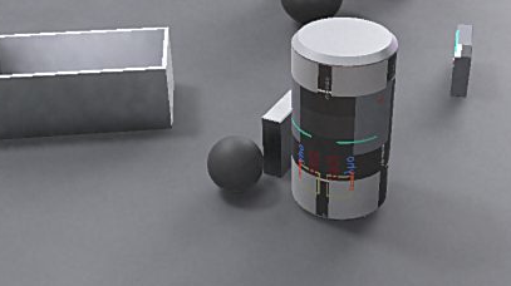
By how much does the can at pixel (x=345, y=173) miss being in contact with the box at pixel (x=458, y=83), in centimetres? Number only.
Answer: 14.3
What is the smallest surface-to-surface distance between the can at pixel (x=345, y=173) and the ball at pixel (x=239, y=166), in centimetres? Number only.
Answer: 2.0
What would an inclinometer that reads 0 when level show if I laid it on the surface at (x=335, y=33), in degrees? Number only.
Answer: 0
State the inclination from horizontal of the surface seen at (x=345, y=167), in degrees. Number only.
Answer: 90
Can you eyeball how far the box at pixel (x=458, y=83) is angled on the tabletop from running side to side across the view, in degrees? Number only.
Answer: 75
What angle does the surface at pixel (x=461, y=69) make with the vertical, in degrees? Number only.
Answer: 0
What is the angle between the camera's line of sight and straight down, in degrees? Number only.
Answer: 57
